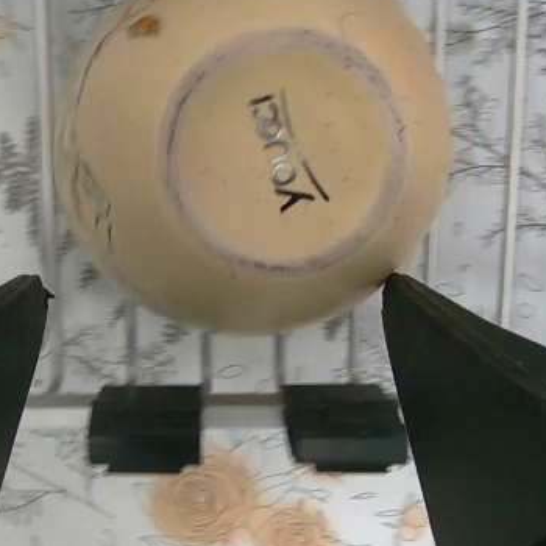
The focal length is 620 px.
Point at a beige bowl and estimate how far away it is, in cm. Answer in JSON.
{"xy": [253, 150], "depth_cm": 12.1}
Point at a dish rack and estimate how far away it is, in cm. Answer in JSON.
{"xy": [55, 406], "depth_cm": 24.3}
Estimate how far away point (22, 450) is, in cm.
24.6
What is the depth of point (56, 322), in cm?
23.7
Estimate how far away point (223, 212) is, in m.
0.12
